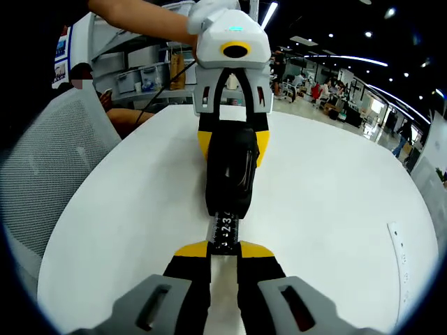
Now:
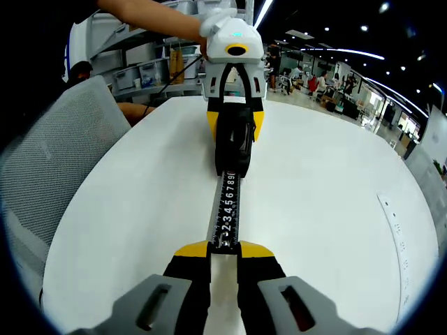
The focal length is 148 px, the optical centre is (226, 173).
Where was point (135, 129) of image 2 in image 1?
[125, 143]
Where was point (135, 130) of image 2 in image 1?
[125, 144]
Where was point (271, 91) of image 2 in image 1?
[275, 99]
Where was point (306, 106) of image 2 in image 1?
[310, 116]
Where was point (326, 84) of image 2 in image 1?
[329, 91]
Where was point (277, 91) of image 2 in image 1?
[281, 99]
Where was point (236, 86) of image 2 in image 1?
[238, 94]
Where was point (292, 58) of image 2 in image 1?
[295, 65]
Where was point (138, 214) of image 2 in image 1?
[121, 252]
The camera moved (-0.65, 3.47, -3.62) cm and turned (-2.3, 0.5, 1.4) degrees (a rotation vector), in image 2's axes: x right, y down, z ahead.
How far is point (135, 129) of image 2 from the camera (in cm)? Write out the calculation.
Match in image 1: (125, 143)
Lens distortion: too large to triangulate
Estimated depth ≈ 31.2 cm
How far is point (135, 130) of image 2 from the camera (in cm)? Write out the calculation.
Match in image 1: (125, 144)
Lens distortion: too large to triangulate
Estimated depth ≈ 30.6 cm
